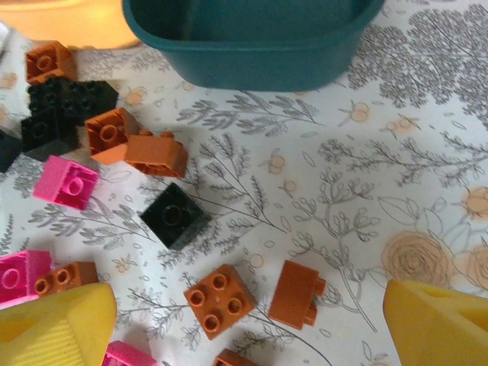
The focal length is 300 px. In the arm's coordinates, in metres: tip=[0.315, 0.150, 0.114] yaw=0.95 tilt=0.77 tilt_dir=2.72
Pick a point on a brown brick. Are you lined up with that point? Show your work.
Brown brick: pixel (220, 299)
Spot straight below the gripper: (273, 289)
Offset right in the image: about -0.033 m
Offset up in the image: about -0.006 m
Image right, in the arm's axes = (cos(yaw), sin(yaw)) = (cos(0.95), sin(0.95)) = (0.582, 0.813)
Image up, in the arm's axes = (-sin(yaw), cos(yaw)) = (-0.813, 0.582)
Move = offset right * image right + offset up * image up = -0.033 * (0.582, 0.813) + (-0.006) * (-0.813, 0.582) = (-0.014, -0.030) m
Target = tip + move = (0.315, 0.150) + (-0.014, -0.030) = (0.301, 0.120) m
Length of the move = sqrt((-0.014)^2 + (-0.030)^2) = 0.033 m
Lined up (within 0.02 m)? 0.033 >= 0.02, so no
